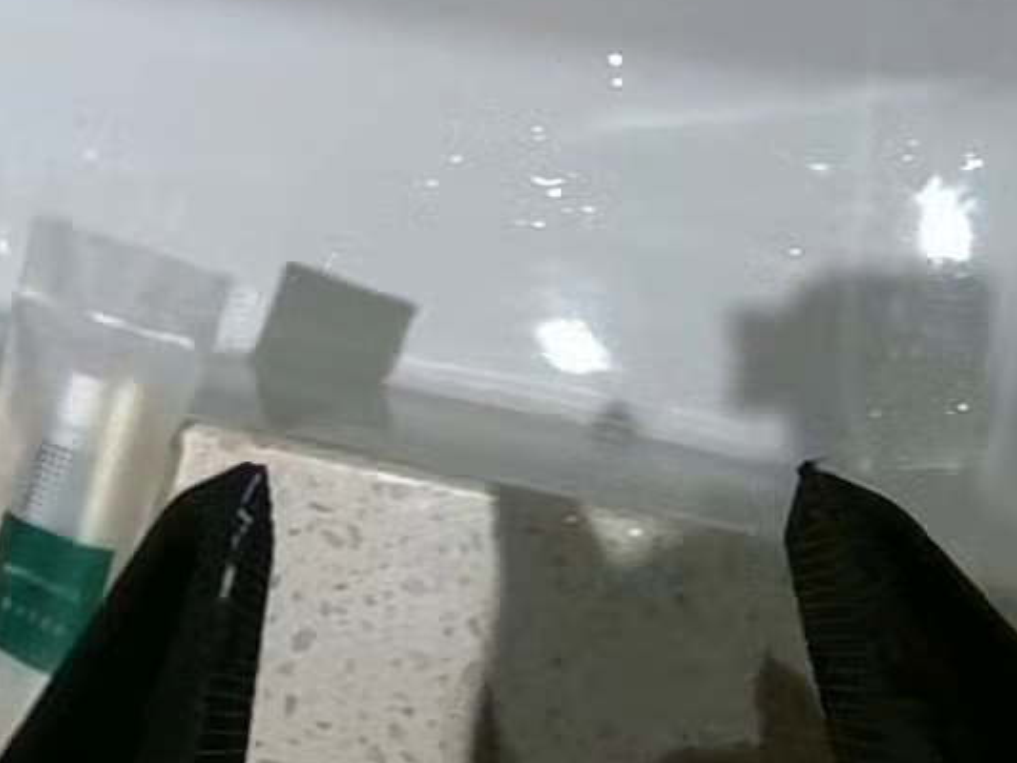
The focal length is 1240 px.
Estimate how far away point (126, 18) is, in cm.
39.3
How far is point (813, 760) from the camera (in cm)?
24.8
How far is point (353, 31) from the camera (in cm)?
38.5
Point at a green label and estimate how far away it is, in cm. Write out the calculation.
Pixel: (44, 582)
Endpoints: (15, 657), (60, 537)
Span in the image = √((60 − 15)² + (657 − 537)²) = 128 px
Physical span ≈ 2.7 cm
Distance = focal length × physical span ÷ span in the image = 1240 × 2.7 ÷ 128 = 26.2 cm
